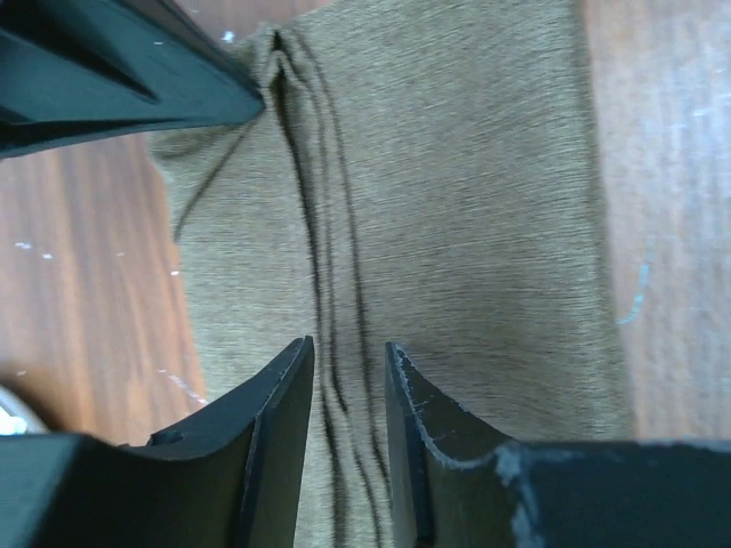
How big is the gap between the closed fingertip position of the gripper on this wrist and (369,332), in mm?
17

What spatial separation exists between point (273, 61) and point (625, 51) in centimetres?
11.6

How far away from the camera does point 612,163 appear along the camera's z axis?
0.128 metres

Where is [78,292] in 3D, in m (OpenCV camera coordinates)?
(-0.160, 0.008, 0.240)

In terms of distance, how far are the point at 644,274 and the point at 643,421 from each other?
0.046 m

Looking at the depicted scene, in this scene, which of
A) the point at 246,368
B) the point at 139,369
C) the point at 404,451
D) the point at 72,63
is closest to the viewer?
the point at 404,451

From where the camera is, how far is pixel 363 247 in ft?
0.529

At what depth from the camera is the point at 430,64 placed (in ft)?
0.475

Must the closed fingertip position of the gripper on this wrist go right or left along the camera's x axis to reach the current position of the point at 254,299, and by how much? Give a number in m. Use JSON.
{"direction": "left", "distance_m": 0.039}

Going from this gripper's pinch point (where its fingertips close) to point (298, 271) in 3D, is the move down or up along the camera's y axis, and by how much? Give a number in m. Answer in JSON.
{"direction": "up", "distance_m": 0.027}

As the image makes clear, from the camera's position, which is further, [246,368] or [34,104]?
[246,368]

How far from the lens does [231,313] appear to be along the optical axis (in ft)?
0.604

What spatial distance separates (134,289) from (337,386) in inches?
4.83

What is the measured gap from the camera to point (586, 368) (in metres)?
0.137

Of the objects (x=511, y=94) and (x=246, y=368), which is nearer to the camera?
(x=511, y=94)

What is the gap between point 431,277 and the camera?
15.1 cm

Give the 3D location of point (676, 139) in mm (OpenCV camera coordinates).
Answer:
(84, -38, 122)

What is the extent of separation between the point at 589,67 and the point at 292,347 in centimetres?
12.0

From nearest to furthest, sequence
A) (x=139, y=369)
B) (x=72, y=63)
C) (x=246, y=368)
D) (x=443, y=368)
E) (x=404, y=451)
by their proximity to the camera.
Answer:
(x=404, y=451), (x=72, y=63), (x=443, y=368), (x=246, y=368), (x=139, y=369)

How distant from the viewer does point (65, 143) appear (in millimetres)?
137

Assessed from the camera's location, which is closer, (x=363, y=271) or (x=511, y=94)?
(x=511, y=94)

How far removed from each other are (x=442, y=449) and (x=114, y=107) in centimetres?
14.1

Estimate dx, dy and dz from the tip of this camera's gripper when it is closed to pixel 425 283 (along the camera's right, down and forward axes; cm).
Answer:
(2.6, -2.2, 0.4)

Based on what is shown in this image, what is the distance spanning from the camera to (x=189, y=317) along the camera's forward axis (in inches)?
8.18

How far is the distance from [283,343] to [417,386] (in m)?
0.087

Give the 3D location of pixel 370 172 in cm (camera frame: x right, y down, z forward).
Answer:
(-0.1, -3.7, 15.7)

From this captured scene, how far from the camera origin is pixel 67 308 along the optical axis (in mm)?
246
